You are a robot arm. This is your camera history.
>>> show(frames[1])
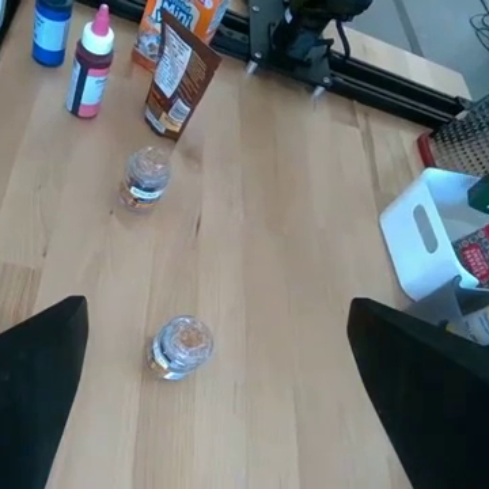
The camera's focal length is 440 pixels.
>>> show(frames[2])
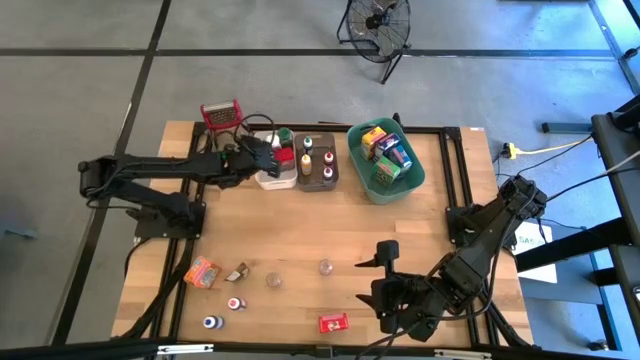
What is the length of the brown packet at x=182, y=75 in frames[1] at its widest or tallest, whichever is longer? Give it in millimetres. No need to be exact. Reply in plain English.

Probably 111 millimetres.

